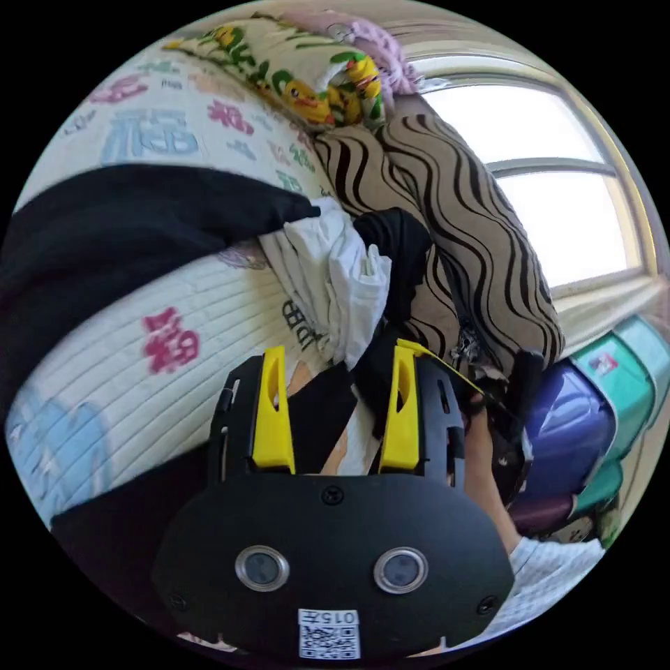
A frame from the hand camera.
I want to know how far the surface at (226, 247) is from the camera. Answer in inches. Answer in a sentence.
Relative to the camera, the surface at (226, 247) sits at a depth of 5.8 inches.
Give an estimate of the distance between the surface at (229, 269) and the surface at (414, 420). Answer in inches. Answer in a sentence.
The distance from the surface at (229, 269) to the surface at (414, 420) is 6.9 inches.
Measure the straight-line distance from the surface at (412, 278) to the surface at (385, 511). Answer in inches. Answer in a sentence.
The distance of the surface at (412, 278) from the surface at (385, 511) is about 18.6 inches.
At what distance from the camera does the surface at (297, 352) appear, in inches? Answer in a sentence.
The surface at (297, 352) appears at a camera distance of 7.8 inches.
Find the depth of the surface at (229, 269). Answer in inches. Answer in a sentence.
The camera depth at the surface at (229, 269) is 5.8 inches.
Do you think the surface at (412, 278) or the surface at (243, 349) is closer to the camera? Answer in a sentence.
Out of the surface at (412, 278) and the surface at (243, 349), closest to the camera is the surface at (243, 349).
